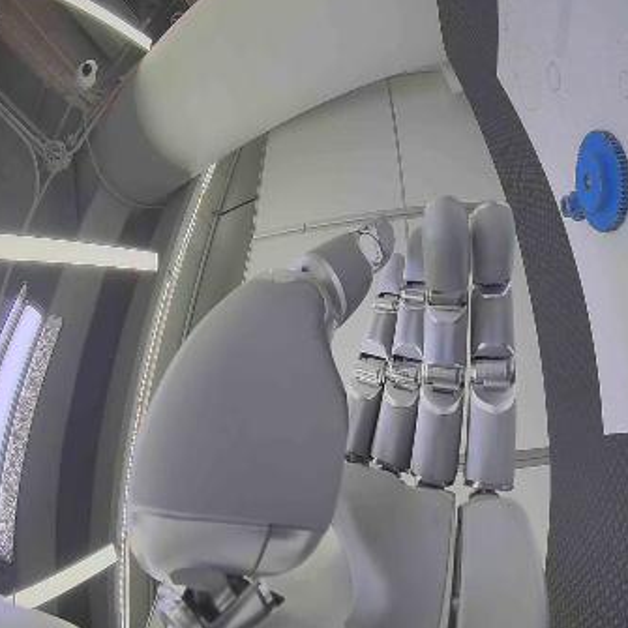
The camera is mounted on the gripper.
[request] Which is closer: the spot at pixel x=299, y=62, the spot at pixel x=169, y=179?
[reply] The spot at pixel x=299, y=62.
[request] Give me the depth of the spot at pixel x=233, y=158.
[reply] 1.98m.
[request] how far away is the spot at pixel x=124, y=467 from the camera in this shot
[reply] 0.96m.
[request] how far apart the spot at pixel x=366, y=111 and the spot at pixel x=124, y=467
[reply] 1.97m.
